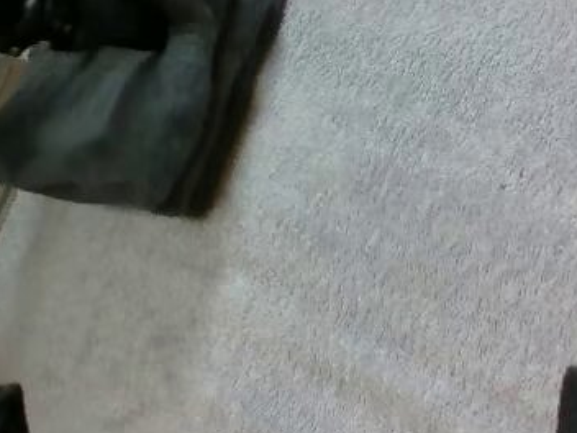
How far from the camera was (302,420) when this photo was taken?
0.499 meters

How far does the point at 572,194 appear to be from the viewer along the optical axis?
17.90 inches

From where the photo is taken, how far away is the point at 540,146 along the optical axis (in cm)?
47.3

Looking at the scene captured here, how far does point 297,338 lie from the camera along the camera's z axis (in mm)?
517

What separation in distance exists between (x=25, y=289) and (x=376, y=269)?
0.275 m

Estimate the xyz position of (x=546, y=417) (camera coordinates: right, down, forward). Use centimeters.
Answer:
(10.8, 8.5, 42.8)

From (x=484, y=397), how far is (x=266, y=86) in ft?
0.773

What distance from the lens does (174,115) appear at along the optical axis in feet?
1.798

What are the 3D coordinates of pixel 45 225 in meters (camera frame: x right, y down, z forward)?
(-0.166, 0.006, 0.676)

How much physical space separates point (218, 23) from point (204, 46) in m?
0.019

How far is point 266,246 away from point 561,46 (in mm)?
184

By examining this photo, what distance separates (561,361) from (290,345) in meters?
0.143

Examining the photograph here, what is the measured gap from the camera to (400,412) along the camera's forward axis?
46.8cm

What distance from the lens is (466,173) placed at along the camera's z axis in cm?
49.1

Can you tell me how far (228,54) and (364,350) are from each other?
18.8 centimetres

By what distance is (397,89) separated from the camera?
0.533m

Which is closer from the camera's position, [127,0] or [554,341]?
[554,341]

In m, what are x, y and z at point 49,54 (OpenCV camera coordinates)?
(-0.154, -0.104, 0.639)

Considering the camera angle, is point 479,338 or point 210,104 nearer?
point 479,338

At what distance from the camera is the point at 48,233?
2.197 ft
